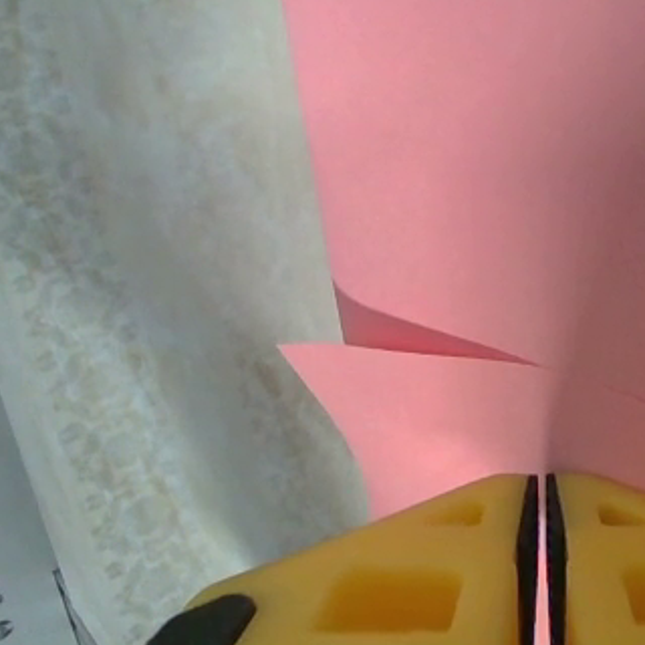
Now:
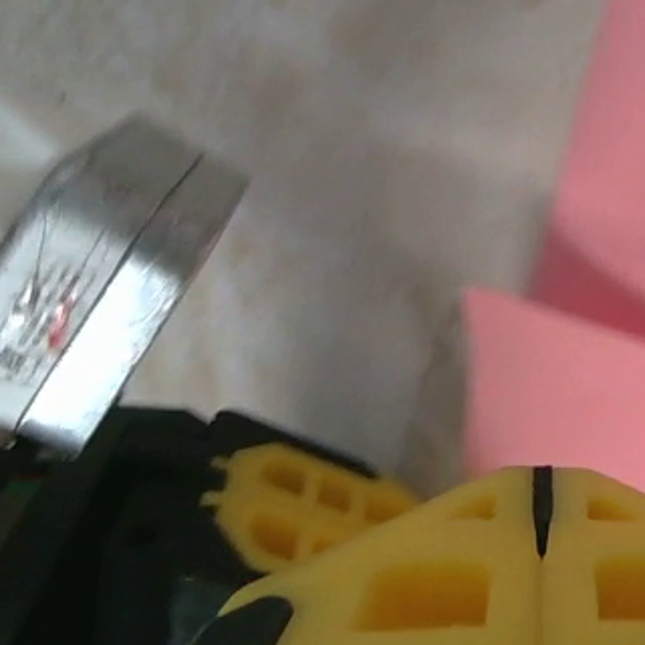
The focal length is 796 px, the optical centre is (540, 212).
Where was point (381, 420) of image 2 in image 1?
[291, 525]
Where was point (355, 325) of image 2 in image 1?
[235, 422]
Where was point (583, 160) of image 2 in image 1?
[326, 174]
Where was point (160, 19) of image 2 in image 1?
[2, 130]
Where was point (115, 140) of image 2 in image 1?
moved
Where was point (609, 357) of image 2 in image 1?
[438, 423]
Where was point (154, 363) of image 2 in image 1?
[130, 488]
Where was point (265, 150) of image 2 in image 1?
[109, 246]
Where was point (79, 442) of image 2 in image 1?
moved
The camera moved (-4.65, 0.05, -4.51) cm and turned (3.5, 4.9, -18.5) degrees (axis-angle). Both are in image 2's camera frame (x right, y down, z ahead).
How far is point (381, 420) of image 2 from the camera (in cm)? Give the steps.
Match in image 1: (291, 525)
Lens distortion: small
Without the rotation = (291, 525) rotated by (-3.5, -4.9, 18.5) degrees = (107, 481)
Disparity in x = 107 − 381 = -274 px
Pixels from centre = 107 − 540 = -433 px
Depth = (focal length × move right − pixels from centre × move ahead) / disparity = (796 × (-4.65) − (-433) × (-4.51)) / (-274) = (-3701.4 − 1952.83) / (-274) = -5654.23 / (-274) = 20.6 cm
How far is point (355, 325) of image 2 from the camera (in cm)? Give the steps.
Match in image 1: (235, 422)
Lens distortion: small
Without the rotation = (235, 422) rotated by (-3.5, -4.9, 18.5) degrees = (87, 358)
Disparity in x = 87 − 355 = -268 px
Pixels from centre = 87 − 540 = -453 px
Depth = (focal length × move right − pixels from centre × move ahead) / disparity = (796 × (-4.65) − (-453) × (-4.51)) / (-268) = (-3701.4 − 2043.03) / (-268) = -5744.43 / (-268) = 21.4 cm
